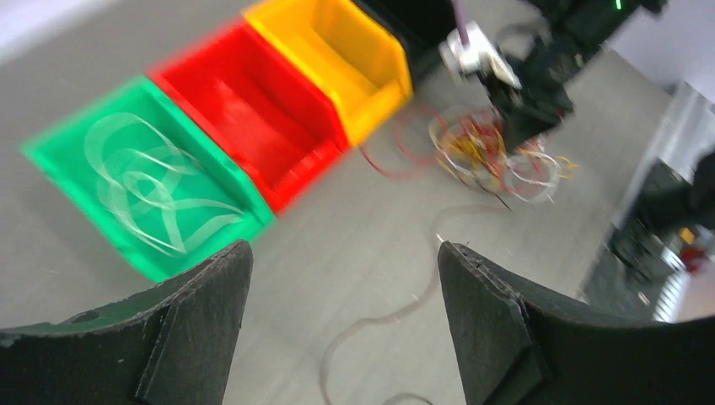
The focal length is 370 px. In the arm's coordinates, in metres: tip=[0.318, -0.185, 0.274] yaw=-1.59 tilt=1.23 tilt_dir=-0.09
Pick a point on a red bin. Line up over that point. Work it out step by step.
Red bin: pixel (261, 110)
Going straight down, the gripper lands at: (301, 303)
Gap right in the image ≈ -0.061 m
Gap up in the image ≈ 0.231 m
Image right, in the arm's axes = (cos(yaw), sin(yaw)) = (cos(-1.59), sin(-1.59)) = (-0.019, -1.000)
Image up, in the arm's axes = (-sin(yaw), cos(yaw)) = (1.000, -0.019)
Move = gap right · image right + gap up · image up = -0.061 · (-0.019, -1.000) + 0.231 · (1.000, -0.019) = (0.232, 0.057) m
Goal = tip + move = (0.318, -0.185) + (0.232, 0.057) = (0.550, -0.128) m
Length of the move = √(0.232² + 0.057²) = 0.239 m
Lined up before the move (within 0.02 m)? 0.239 ≥ 0.02, so no
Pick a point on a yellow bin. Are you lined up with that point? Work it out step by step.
Yellow bin: pixel (341, 48)
Going straight down, the gripper lands at: (301, 303)
Gap right in the image ≈ 0.034 m
Gap up in the image ≈ 0.335 m
Image right, in the arm's axes = (cos(yaw), sin(yaw)) = (cos(-1.59), sin(-1.59)) = (-0.019, -1.000)
Image up, in the arm's axes = (-sin(yaw), cos(yaw)) = (1.000, -0.019)
Move = gap right · image right + gap up · image up = 0.034 · (-0.019, -1.000) + 0.335 · (1.000, -0.019) = (0.334, -0.040) m
Goal = tip + move = (0.318, -0.185) + (0.334, -0.040) = (0.652, -0.225) m
Length of the move = √(0.334² + (-0.040)²) = 0.336 m
Lined up (within 0.02 m)? 0.336 ≥ 0.02, so no
